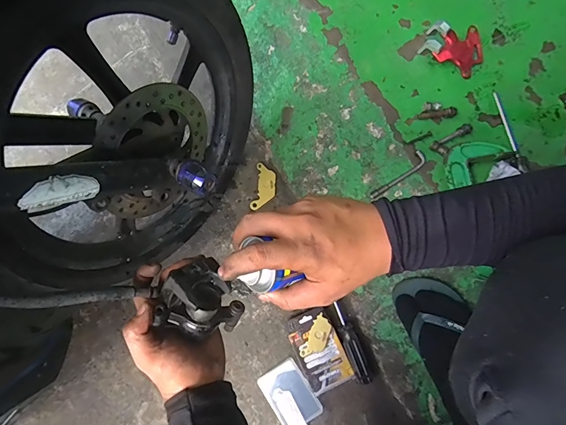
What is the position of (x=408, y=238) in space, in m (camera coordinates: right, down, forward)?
(0.108, 0.022, 0.315)

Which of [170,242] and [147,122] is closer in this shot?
[147,122]

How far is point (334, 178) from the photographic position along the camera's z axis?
0.680m

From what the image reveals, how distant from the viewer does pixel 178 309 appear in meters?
0.354

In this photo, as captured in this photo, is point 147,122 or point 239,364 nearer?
point 147,122

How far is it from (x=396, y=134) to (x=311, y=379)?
469 mm

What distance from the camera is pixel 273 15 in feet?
2.396

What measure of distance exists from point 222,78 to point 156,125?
0.161 m

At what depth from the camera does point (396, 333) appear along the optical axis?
0.639 meters

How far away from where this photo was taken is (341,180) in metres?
0.677

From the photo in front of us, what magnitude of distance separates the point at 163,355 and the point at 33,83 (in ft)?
2.624

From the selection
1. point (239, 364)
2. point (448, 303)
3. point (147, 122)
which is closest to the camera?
point (147, 122)

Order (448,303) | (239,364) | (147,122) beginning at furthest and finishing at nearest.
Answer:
(239,364) > (448,303) > (147,122)

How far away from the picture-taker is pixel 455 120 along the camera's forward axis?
671mm

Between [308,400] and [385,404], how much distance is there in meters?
0.138

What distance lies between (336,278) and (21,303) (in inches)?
11.00

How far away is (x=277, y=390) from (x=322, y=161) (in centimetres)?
43.1

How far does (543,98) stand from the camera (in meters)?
0.695

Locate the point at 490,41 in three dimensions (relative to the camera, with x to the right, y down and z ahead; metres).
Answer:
(0.407, -0.337, 0.713)

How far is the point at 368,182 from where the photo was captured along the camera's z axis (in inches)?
26.05

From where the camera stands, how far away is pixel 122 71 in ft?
2.588

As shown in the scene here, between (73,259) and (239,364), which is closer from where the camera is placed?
(73,259)

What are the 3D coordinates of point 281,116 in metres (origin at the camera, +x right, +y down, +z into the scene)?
(-0.004, -0.194, 0.717)
